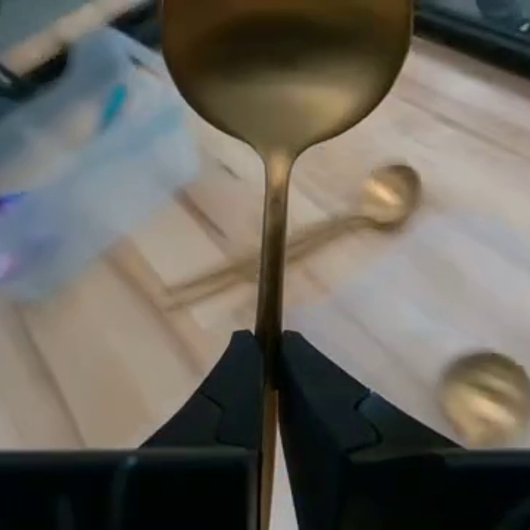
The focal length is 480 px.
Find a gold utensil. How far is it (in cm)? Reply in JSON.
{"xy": [486, 396], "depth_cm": 21.6}
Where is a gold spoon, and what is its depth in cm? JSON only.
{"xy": [283, 65], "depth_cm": 10.1}
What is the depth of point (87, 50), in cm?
38.7
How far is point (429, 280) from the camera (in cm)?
27.4
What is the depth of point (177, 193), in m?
0.366
